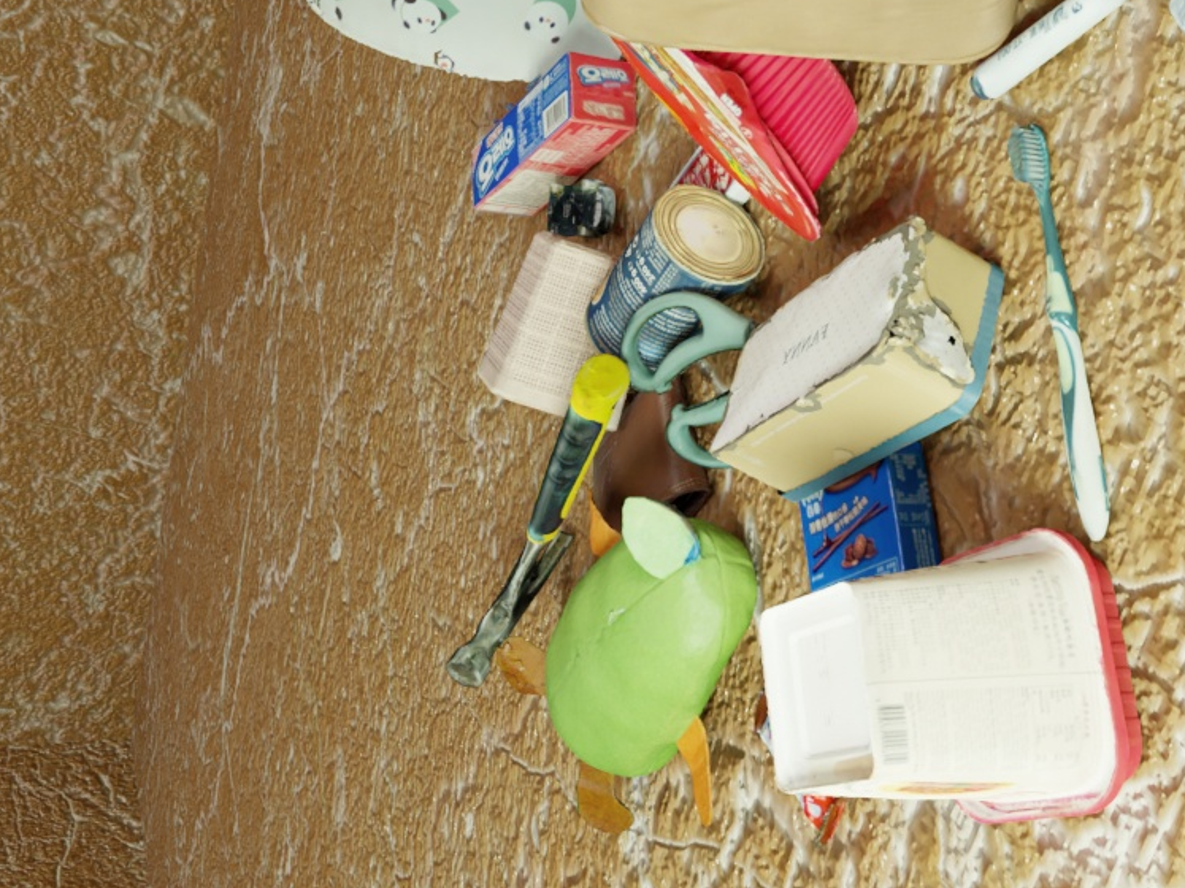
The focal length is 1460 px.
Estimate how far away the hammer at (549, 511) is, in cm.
97.1
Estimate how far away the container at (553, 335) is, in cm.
99.3
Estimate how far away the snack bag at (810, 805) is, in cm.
78.0
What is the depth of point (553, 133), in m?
1.093
